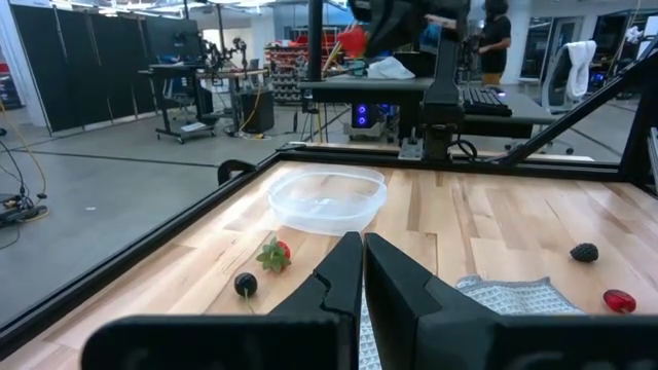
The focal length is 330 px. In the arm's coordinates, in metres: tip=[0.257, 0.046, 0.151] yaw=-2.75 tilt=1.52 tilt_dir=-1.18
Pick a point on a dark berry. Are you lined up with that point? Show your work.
Dark berry: pixel (586, 251)
Going straight down, the gripper lands: below the picture
Offset right in the picture ≈ 0.298 m
Offset up in the picture ≈ 0.251 m
Picture right, in the arm's axes = (cos(yaw), sin(yaw)) = (cos(-2.75), sin(-2.75)) = (-0.924, -0.382)
Picture up, in the arm's axes = (-sin(yaw), cos(yaw)) = (0.382, -0.924)
Move = offset right × picture right + offset up × picture up = 0.298 × (-0.924, -0.382) + 0.251 × (0.382, -0.924) = (-0.179, -0.346) m
Goal = tip + move = (0.257, 0.046) + (-0.179, -0.346) = (0.078, -0.300) m
Length of the move = √((-0.179)² + (-0.346)²) = 0.390 m
Lined up (within 0.02 m)? 0.390 ≥ 0.02, so no
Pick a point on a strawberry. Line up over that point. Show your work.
Strawberry: pixel (275, 256)
Going straight down, the gripper lands: below the picture
Offset right in the picture ≈ -0.082 m
Offset up in the picture ≈ 0.241 m
Picture right, in the arm's axes = (cos(yaw), sin(yaw)) = (cos(-2.75), sin(-2.75)) = (-0.924, -0.382)
Picture up, in the arm's axes = (-sin(yaw), cos(yaw)) = (0.382, -0.924)
Move = offset right × picture right + offset up × picture up = -0.082 × (-0.924, -0.382) + 0.241 × (0.382, -0.924) = (0.168, -0.191) m
Goal = tip + move = (0.257, 0.046) + (0.168, -0.191) = (0.425, -0.145) m
Length of the move = √(0.168² + (-0.191)²) = 0.254 m
Lined up to begin with (within 0.02 m)? 0.254 ≥ 0.02, so no
